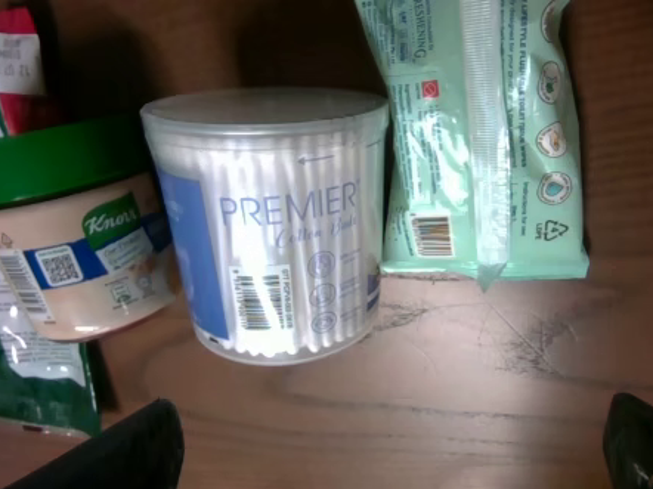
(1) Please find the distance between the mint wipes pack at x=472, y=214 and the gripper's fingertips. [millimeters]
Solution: My estimate: 103 millimeters.
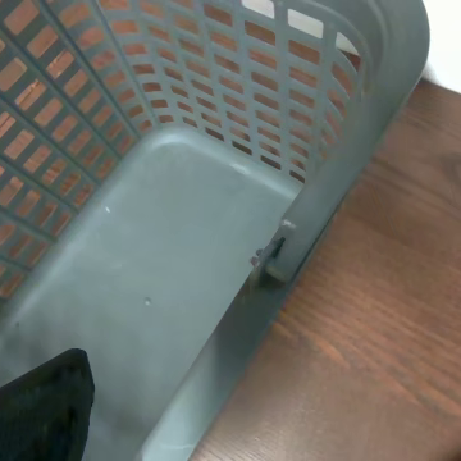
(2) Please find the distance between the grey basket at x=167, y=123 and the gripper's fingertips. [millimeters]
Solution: My estimate: 417 millimeters.
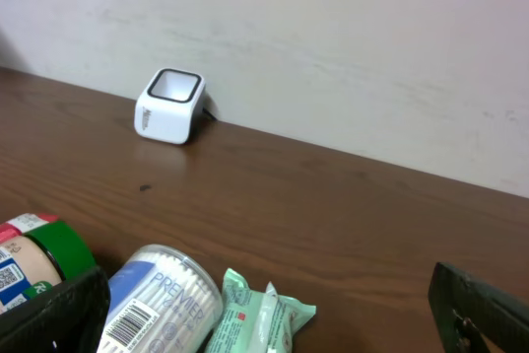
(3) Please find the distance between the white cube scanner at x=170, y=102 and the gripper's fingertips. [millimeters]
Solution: My estimate: 448 millimeters.
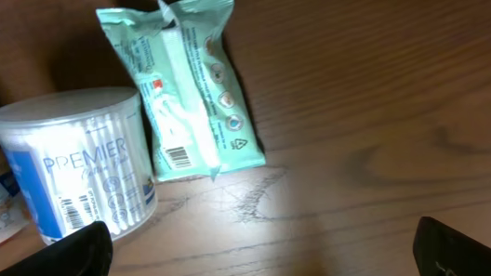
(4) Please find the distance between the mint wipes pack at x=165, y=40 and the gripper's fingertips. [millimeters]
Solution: My estimate: 138 millimeters.
